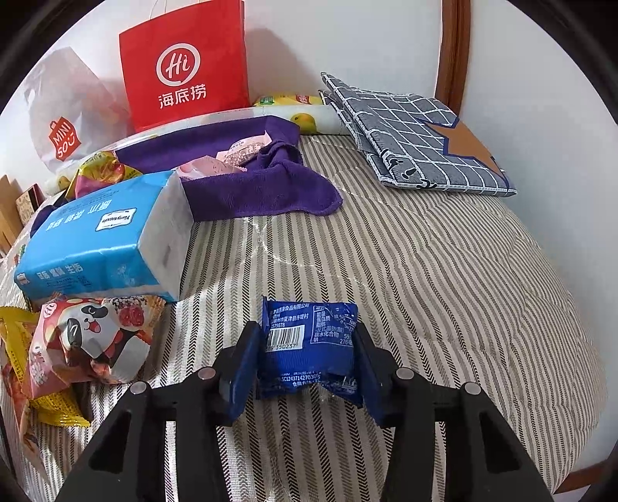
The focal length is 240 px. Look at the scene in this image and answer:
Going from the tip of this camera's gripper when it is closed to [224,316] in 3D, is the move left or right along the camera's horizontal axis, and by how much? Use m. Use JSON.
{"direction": "left", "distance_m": 0.048}

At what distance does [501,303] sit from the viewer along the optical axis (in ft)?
0.455

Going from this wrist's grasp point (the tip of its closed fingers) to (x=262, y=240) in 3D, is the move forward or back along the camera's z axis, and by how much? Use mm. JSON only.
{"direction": "forward", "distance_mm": 47}

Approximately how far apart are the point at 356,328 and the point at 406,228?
12.2 centimetres

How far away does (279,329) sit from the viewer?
10.8 centimetres

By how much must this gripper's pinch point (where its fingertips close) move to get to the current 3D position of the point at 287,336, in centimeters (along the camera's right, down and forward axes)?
(-0.9, -0.6, -2.6)

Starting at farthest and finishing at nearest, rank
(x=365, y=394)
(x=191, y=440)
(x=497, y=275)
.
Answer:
(x=497, y=275)
(x=365, y=394)
(x=191, y=440)

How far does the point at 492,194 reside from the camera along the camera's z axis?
0.254 metres

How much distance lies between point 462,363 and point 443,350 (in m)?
0.016

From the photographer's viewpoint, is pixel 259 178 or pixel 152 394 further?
pixel 259 178

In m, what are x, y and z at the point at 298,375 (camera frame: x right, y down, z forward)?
(-0.003, 0.044, 0.092)

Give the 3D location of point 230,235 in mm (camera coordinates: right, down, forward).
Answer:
(-59, -26, 180)

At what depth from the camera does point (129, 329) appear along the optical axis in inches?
3.77

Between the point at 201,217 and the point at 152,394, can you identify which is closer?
the point at 152,394

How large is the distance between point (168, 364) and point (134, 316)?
32 millimetres

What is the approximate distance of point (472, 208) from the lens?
22.7 cm

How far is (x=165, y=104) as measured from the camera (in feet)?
0.963

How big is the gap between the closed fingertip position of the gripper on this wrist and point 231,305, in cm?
4.8

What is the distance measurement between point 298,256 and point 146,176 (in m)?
0.128

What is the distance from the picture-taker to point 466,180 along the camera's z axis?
22.9cm

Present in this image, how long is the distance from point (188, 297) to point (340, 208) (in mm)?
145

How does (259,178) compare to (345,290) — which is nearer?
(345,290)

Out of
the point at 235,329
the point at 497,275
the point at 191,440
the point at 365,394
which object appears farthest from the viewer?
the point at 497,275

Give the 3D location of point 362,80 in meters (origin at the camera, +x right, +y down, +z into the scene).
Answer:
(0.130, -0.429, 0.405)

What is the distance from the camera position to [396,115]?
1.053ft

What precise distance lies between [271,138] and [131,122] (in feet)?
1.228

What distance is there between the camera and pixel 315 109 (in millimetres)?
323
